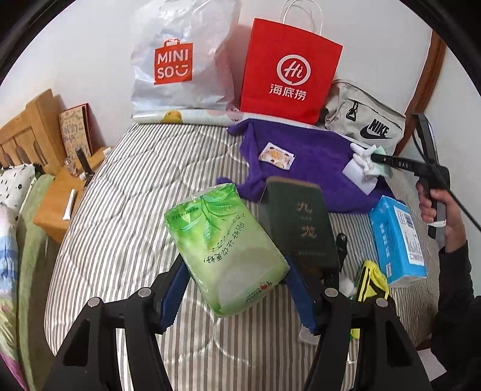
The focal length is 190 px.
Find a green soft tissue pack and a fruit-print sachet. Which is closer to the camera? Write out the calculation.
Green soft tissue pack: pixel (222, 241), depth: about 10.5 cm
Fruit-print sachet: pixel (276, 156), depth: about 34.3 cm
Comparison: 10.5 < 34.3
Closer to the camera: green soft tissue pack
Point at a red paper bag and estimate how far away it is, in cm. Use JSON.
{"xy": [288, 72], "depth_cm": 34.2}
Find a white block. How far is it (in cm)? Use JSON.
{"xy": [357, 177], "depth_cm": 33.2}
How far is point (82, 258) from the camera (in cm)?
18.1
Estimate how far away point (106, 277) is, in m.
0.178
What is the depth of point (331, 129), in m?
0.463
